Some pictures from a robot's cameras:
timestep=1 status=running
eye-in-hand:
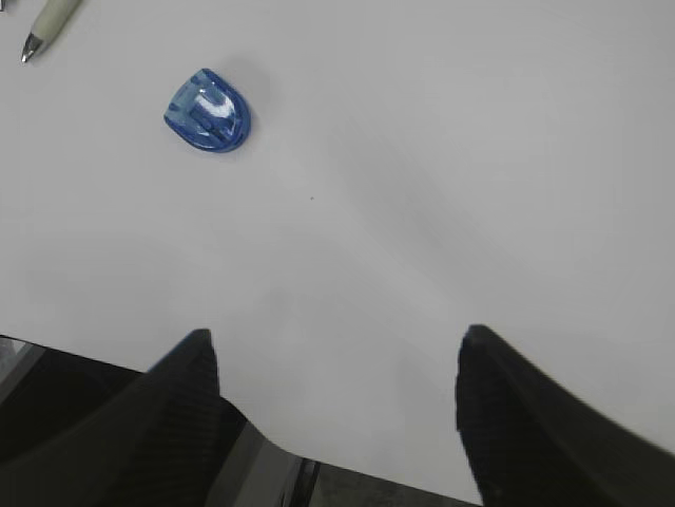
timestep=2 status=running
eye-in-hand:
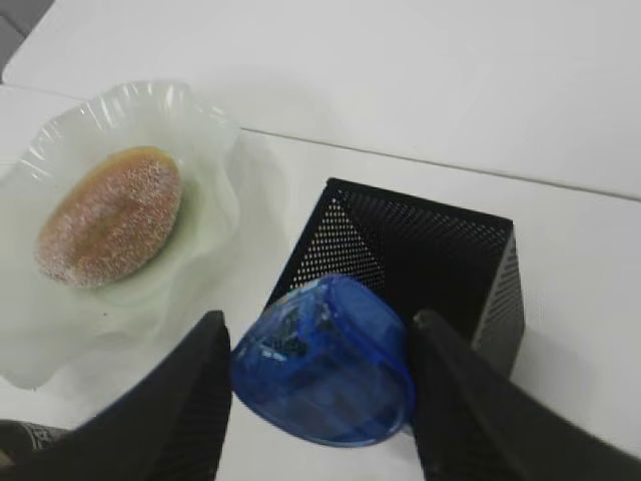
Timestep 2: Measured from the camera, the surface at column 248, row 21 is 451 mm away.
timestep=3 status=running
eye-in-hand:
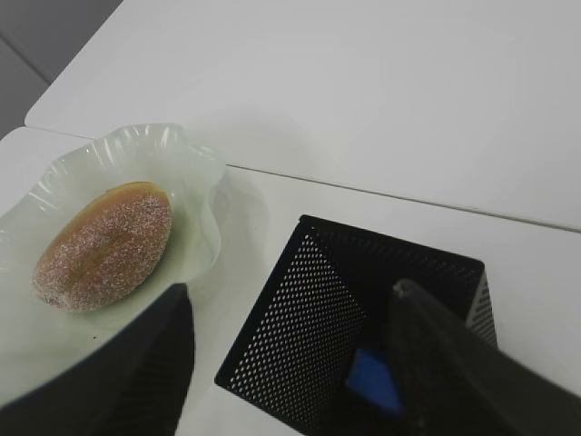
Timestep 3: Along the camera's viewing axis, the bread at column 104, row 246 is 302 mm out.
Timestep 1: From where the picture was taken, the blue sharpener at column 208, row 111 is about 267 mm away.
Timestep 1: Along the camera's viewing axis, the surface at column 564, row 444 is 73 mm out.
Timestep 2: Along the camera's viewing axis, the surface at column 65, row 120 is 379 mm out.
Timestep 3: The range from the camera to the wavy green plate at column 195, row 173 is 344 mm.
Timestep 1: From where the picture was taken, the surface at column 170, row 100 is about 283 mm away.
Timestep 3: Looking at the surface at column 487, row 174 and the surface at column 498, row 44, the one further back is the surface at column 498, row 44.
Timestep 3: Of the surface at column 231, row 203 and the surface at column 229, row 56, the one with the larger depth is the surface at column 229, row 56.
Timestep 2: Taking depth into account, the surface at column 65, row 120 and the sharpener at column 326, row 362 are 355 mm apart.
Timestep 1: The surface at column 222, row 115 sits 267 mm from the camera.
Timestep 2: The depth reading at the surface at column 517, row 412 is 75 mm.
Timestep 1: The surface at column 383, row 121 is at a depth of 277 mm.
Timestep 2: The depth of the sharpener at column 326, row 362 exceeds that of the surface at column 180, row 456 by 24 mm.
